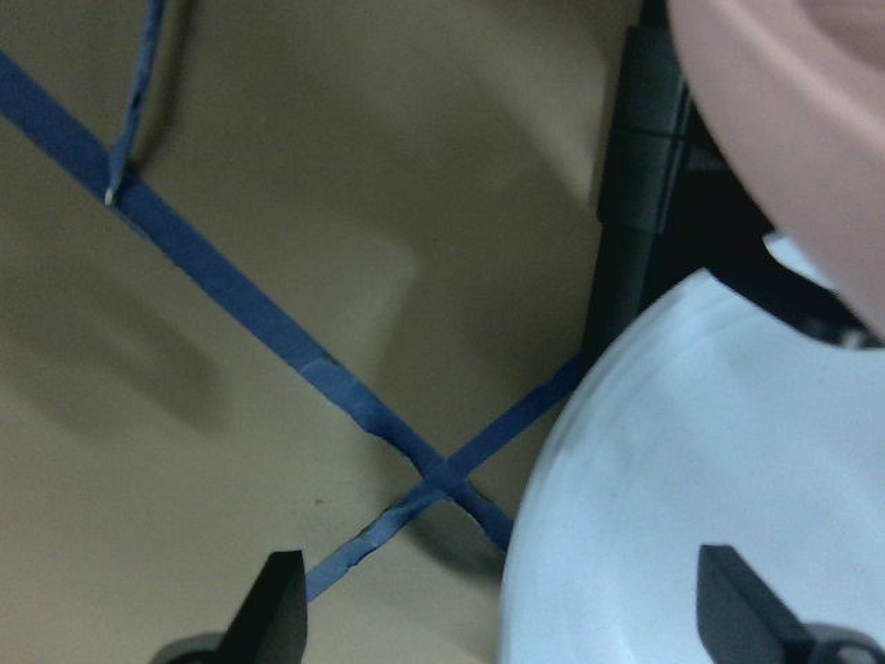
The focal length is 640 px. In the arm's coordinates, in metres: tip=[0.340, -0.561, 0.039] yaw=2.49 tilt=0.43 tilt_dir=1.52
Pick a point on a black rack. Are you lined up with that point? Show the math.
Black rack: at (636, 206)
Going straight down, the gripper lands at: (454, 468)
Error right in the picture ≈ 0.044 m
Error up in the picture ≈ 0.081 m
Picture right, in the arm's axes = (cos(yaw), sin(yaw)) = (cos(2.49), sin(2.49)) = (-0.795, 0.606)
Picture up, in the arm's axes = (-sin(yaw), cos(yaw)) = (-0.606, -0.795)
Move = error right · picture right + error up · picture up = 0.044 · (-0.795, 0.606) + 0.081 · (-0.606, -0.795) = (-0.084, -0.038) m
Target = tip + move = (0.340, -0.561) + (-0.084, -0.038) = (0.256, -0.599) m
Distance to move = √((-0.084)² + (-0.038)²) = 0.092 m
Lined up (within 0.02 m)? 0.092 ≥ 0.02, so no
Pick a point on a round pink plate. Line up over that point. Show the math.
Round pink plate: at (788, 98)
Going straight down, the gripper lands at: (454, 468)
Error right in the picture ≈ 0.015 m
Error up in the picture ≈ 0.115 m
Picture right, in the arm's axes = (cos(yaw), sin(yaw)) = (cos(2.49), sin(2.49)) = (-0.795, 0.606)
Picture up, in the arm's axes = (-sin(yaw), cos(yaw)) = (-0.606, -0.795)
Move = error right · picture right + error up · picture up = 0.015 · (-0.795, 0.606) + 0.115 · (-0.606, -0.795) = (-0.082, -0.082) m
Target = tip + move = (0.340, -0.561) + (-0.082, -0.082) = (0.258, -0.643) m
Distance to move = √((-0.082)² + (-0.082)²) = 0.116 m
Lined up before moving (within 0.02 m)? 0.116 ≥ 0.02, so no
